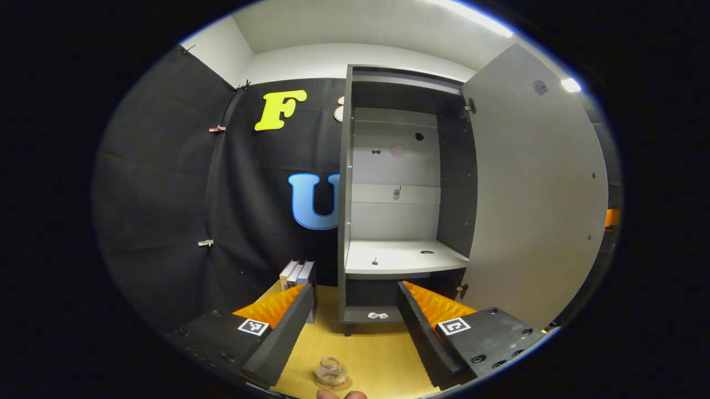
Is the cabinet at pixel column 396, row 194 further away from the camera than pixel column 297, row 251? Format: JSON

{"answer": false}

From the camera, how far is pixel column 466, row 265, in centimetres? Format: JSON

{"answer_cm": 39.7}

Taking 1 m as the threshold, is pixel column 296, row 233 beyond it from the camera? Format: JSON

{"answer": false}

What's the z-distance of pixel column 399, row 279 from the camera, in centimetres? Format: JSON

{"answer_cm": 67.1}

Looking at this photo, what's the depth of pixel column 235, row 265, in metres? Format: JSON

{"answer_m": 0.811}

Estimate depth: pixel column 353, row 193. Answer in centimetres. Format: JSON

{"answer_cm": 67.5}

